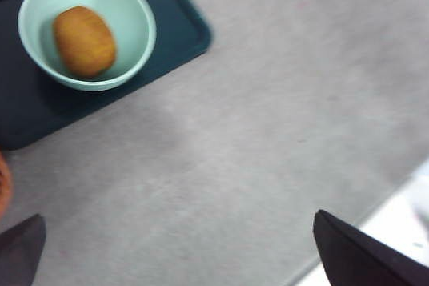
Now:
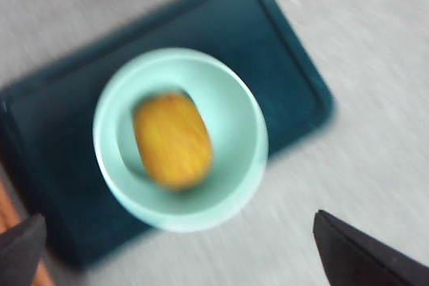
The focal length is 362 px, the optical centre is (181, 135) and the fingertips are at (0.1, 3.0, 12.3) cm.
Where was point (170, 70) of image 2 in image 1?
out of view
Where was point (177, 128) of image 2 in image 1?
[88, 25]
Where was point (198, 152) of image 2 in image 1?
[105, 45]
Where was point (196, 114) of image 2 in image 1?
[104, 21]
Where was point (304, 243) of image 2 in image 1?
[194, 130]
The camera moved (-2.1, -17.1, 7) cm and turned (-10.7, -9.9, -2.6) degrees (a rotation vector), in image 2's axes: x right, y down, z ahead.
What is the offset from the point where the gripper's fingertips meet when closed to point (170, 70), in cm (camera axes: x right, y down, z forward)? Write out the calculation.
Match in image 1: out of view, so can't triangulate
Estimated depth ≈ 28.6 cm
Right of the camera = (x − centre x) × depth / focal length = (170 − 181) × 28.6 / 362 = -0.9 cm
Down from the camera = (y − centre y) × depth / focal length = (70 − 135) × 28.6 / 362 = -5.1 cm
Offset = (right, down, depth) − fingertips = (-0.9, -5.1, 28.6) − (0.1, 3.0, 12.3) = (-1.0, -8.1, 16.3) cm
Between the fingers? no
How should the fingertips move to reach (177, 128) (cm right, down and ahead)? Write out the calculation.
Match in image 1: (88, 25)
Lens distortion: small
Corrected for the turn = (88, 25) rotated by (10.7, 9.9, 2.6) degrees = (155, -53)
Parallax in y = -53 − 128 = -181 px
Pixels from centre = -53 − 135 = -188 px
Depth = (focal length × move down − pixels from centre × move ahead) / parallax = (362 × (-17.1) − (-188) × 7) / (-181) = (-6190.2 − (-1316)) / (-181) = -4874.2 / (-181) = 26.9 cm
Right of the camera = (x − centre x) × depth / focal length = (177 − 181) × 26.9 / 362 = -0.3 cm
Down from the camera = (y − centre y) × depth / focal length = (128 − 135) × 26.9 / 362 = -0.5 cm
Offset = (right, down, depth) − fingertips = (-0.3, -0.5, 26.9) − (0.1, 3.0, 12.3) = (-0.4, -3.5, 14.6) cm
Between the fingers? no
